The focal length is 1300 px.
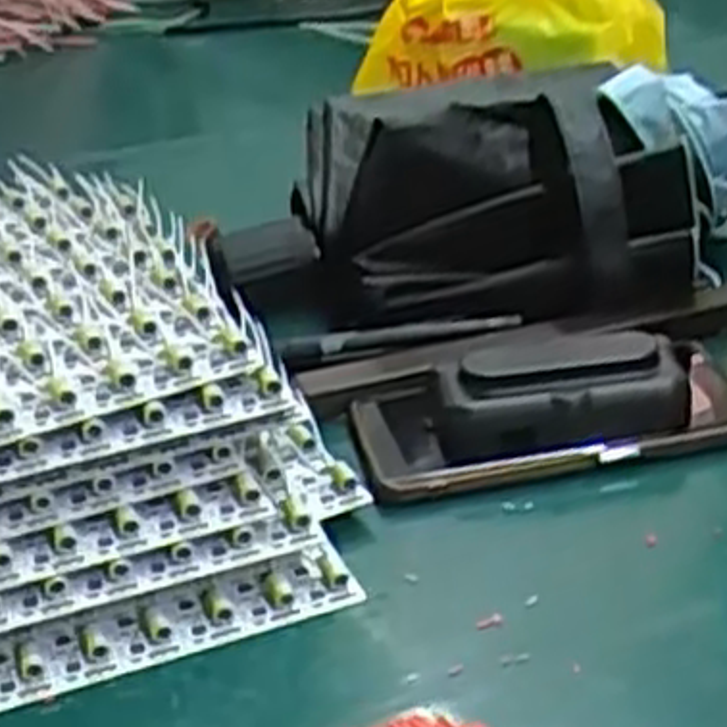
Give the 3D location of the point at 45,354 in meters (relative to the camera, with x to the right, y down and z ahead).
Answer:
(-0.123, -0.002, 0.514)

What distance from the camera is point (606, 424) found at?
527mm

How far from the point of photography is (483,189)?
2.033 feet

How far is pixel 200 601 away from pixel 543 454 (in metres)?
0.153

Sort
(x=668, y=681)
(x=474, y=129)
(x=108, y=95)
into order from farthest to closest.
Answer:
(x=108, y=95) → (x=474, y=129) → (x=668, y=681)

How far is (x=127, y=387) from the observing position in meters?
0.483

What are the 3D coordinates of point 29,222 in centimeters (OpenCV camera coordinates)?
(-15.6, -6.5, 63.3)

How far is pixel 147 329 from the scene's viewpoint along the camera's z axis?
0.526m

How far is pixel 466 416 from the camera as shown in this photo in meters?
0.537

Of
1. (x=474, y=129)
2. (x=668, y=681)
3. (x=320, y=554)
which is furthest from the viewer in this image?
(x=474, y=129)

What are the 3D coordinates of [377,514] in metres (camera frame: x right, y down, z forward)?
(0.006, 0.060, 0.516)

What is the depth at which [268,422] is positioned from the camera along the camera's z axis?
49.0 centimetres

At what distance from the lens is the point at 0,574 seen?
454 mm

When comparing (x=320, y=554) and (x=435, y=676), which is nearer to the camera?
(x=435, y=676)

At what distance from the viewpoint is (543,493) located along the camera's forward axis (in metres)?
0.524

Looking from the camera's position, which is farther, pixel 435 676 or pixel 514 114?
pixel 514 114

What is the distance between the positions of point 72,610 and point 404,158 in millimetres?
268

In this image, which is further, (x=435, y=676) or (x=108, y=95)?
(x=108, y=95)

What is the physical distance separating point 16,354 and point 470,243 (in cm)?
21.9

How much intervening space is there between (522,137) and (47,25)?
63.3 cm

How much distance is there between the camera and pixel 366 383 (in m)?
0.584

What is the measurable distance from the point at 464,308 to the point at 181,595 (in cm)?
22.1

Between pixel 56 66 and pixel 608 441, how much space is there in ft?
2.367
